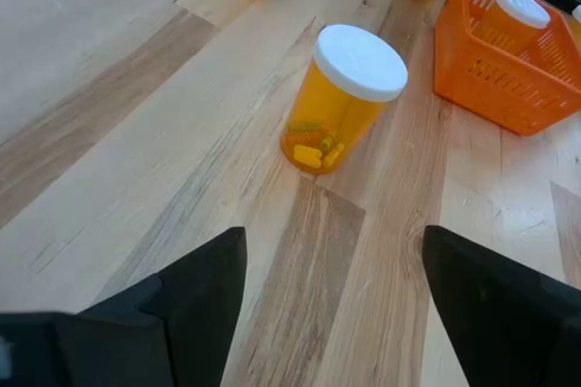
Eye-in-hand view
- If the camera swivels sideways, in which direction, left or right, does the orange basket at <527, 90> get centred before it is lost?
- Right.
- Suppose a toy car drives from the orange basket at <527, 90> straight to the photo's left side. Does it have to cross the middle of the photo?
- Yes.
